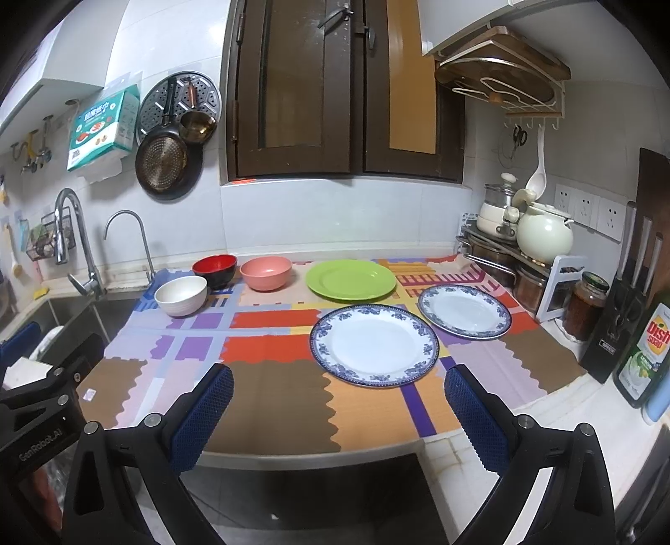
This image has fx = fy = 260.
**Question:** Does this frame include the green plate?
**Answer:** yes

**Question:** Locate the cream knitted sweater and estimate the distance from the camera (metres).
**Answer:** I can't spot any cream knitted sweater.

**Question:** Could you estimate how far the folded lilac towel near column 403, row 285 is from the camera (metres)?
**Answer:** I'd need a view that shows the folded lilac towel, and this one doesn't.

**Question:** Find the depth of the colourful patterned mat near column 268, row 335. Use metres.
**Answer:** 0.440 m

